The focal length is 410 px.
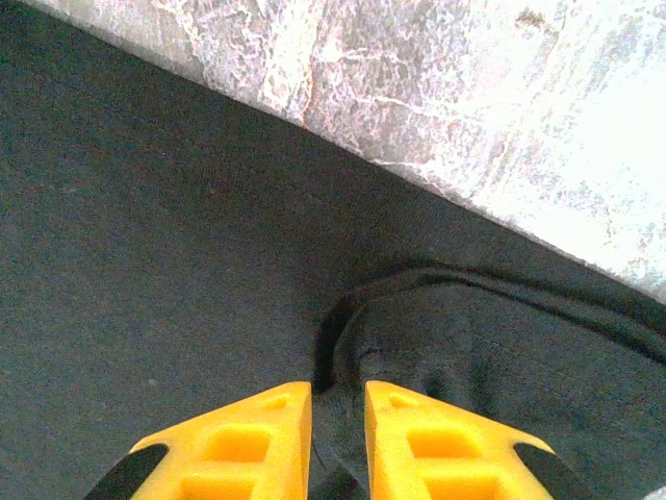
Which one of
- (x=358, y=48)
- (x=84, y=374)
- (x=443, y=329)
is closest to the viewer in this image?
(x=358, y=48)

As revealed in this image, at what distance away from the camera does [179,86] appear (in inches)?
3.90

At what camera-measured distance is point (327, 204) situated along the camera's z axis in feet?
0.350

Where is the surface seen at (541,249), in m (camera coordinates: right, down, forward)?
(0.053, 0.001, 0.105)

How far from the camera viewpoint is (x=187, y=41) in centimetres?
9.6

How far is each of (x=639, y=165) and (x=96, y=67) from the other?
133mm

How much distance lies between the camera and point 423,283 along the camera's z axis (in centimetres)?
11.2

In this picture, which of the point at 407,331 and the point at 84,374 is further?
the point at 84,374

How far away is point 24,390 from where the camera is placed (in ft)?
0.502

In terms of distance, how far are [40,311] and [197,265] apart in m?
0.063

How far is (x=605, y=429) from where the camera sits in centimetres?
11.3

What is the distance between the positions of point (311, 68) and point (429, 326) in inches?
2.95

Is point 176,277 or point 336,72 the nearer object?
point 336,72

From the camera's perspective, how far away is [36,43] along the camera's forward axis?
0.326ft

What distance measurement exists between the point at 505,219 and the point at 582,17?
4.6 cm

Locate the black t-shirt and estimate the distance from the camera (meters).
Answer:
(427, 333), 0.116 meters

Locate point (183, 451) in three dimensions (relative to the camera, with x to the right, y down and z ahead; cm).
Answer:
(-2.4, 3.1, 6.2)

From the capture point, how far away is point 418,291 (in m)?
0.112
